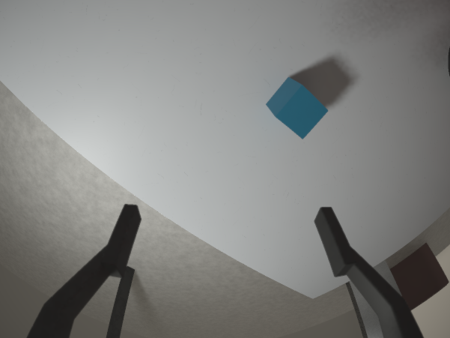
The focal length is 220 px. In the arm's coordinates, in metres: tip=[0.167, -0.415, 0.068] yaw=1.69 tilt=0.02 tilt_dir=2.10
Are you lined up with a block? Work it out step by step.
Block: pixel (296, 107)
Where the gripper would land: (221, 119)
Gap right in the image ≈ 0.067 m
Gap up in the image ≈ 0.029 m
Image right, in the arm's axes = (cos(yaw), sin(yaw)) = (cos(1.69), sin(1.69)) = (-0.119, 0.993)
Image up, in the arm's axes = (-sin(yaw), cos(yaw)) = (-0.993, -0.119)
Move = gap right × image right + gap up × image up = 0.067 × (-0.119, 0.993) + 0.029 × (-0.993, -0.119) = (-0.037, 0.063) m
New position = tip + move = (0.167, -0.415) + (-0.037, 0.063) = (0.130, -0.352) m
Distance to move = √((-0.037)² + 0.063²) = 0.073 m
Lined up (within 0.02 m)? 0.073 ≥ 0.02, so no
